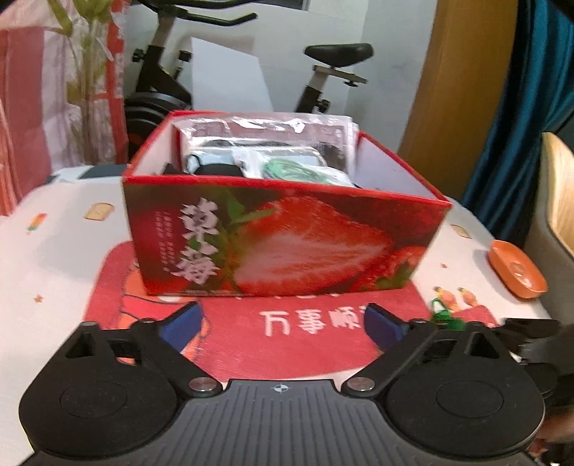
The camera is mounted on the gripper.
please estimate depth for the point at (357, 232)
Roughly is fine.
24 cm
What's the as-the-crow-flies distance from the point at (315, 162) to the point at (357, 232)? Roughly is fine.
15 cm
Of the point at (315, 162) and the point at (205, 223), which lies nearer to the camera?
The point at (205, 223)
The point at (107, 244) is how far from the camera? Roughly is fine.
29 cm
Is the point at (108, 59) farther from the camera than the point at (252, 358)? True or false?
True
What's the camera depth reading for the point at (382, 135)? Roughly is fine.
86 cm
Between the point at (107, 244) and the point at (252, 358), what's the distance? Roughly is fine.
23 cm
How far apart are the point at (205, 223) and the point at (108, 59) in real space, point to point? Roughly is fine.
71 cm
